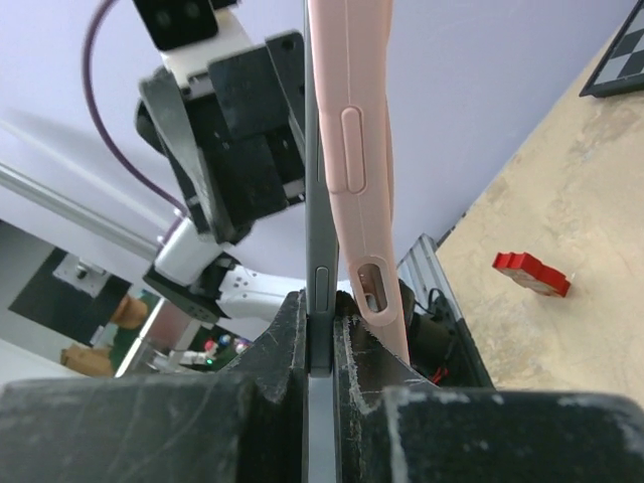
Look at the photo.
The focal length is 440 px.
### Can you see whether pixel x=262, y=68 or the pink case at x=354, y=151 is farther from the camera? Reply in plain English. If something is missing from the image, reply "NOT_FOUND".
Pixel x=262, y=68.

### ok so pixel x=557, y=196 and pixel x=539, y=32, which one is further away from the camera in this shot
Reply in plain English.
Pixel x=539, y=32 is further.

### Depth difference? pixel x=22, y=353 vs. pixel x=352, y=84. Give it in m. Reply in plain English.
I'd say 2.718 metres.

